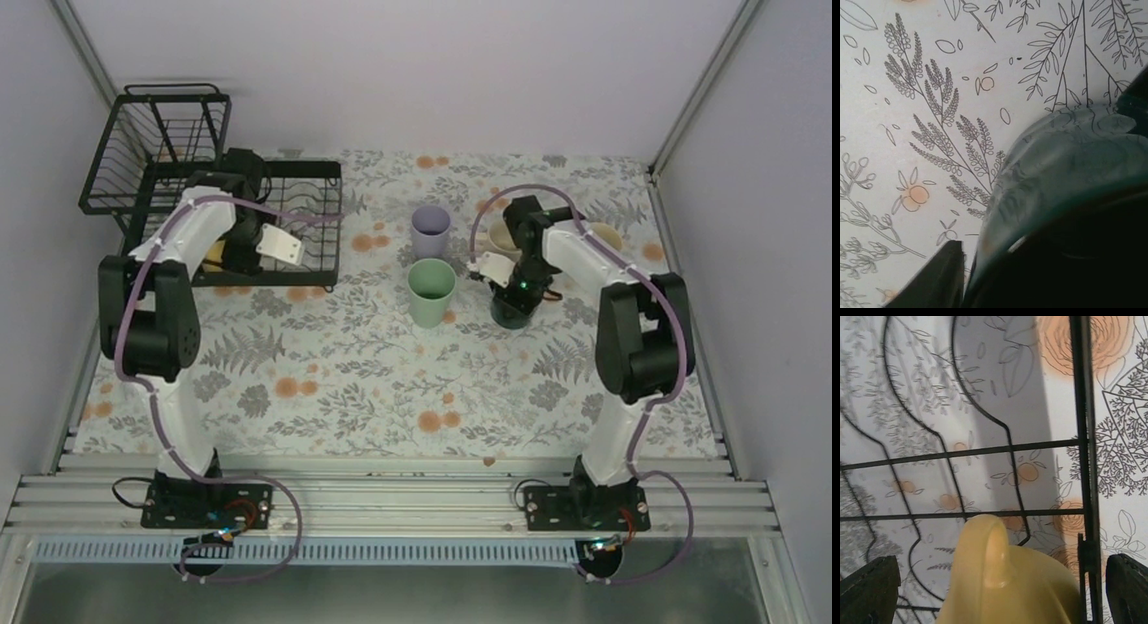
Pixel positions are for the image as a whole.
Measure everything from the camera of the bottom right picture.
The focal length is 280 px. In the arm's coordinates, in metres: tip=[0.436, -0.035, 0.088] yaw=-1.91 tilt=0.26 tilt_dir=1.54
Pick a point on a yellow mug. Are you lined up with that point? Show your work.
Yellow mug: pixel (1011, 572)
Where the gripper would land: (1034, 464)
Offset right in the picture: about -0.001 m
Offset up in the picture: about -0.027 m
Picture right, in the arm's axes = (cos(yaw), sin(yaw)) = (cos(-1.91), sin(-1.91)) = (-0.333, -0.943)
Picture up, in the arm's axes = (-sin(yaw), cos(yaw)) = (0.943, -0.333)
Move = offset right * picture right + offset up * picture up = -0.001 * (-0.333, -0.943) + (-0.027) * (0.943, -0.333) = (-0.025, 0.010) m
Target = tip + move = (0.436, -0.035) + (-0.025, 0.010) = (0.411, -0.025) m
Distance to move = sqrt((-0.025)^2 + 0.010^2) = 0.027 m
Lined up (within 0.02 m)? 0.027 >= 0.02, so no
